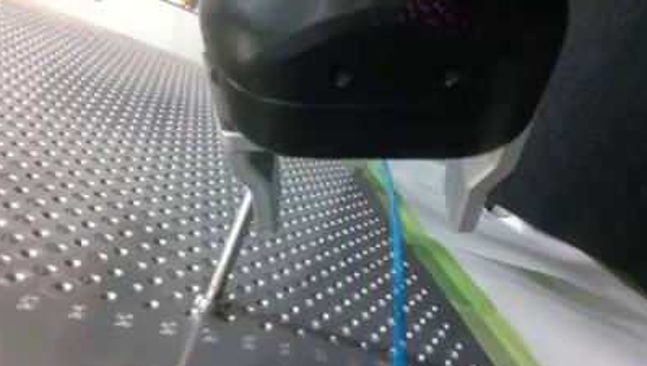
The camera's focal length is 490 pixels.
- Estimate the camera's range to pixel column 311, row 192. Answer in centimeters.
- approx. 48.3 centimeters
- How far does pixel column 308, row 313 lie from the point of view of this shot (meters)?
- approx. 0.291 meters
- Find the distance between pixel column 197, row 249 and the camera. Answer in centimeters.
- approx. 30.5 centimeters
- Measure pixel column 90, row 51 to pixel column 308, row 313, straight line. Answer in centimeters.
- approx. 49.1 centimeters
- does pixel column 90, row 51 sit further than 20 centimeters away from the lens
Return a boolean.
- true
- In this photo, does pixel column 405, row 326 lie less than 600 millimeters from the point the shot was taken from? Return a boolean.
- true
